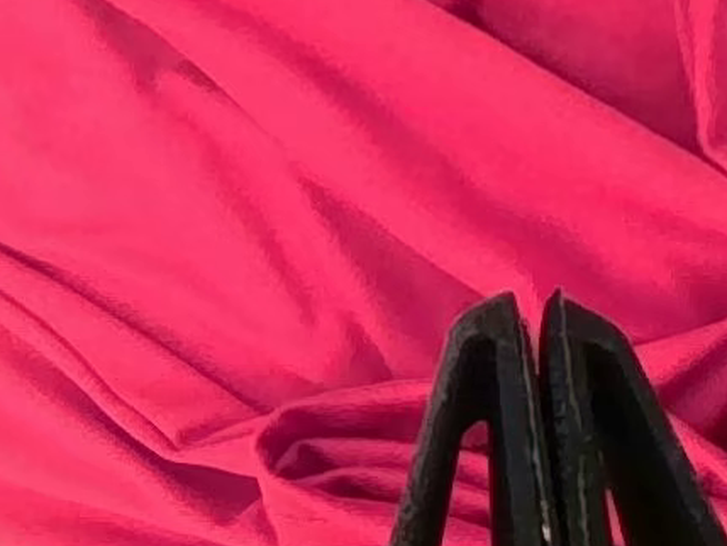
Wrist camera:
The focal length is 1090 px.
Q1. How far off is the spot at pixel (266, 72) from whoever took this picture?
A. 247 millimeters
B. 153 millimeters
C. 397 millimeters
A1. A. 247 millimeters

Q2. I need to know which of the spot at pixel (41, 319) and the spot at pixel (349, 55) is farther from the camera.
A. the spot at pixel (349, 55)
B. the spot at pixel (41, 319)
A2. B. the spot at pixel (41, 319)

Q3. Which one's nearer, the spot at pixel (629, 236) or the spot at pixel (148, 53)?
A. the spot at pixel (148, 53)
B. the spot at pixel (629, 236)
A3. B. the spot at pixel (629, 236)

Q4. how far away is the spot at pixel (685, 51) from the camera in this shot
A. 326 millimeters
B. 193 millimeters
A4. B. 193 millimeters

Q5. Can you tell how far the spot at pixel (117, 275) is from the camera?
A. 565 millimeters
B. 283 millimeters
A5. B. 283 millimeters

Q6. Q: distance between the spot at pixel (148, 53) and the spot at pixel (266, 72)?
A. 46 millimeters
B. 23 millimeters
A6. A. 46 millimeters

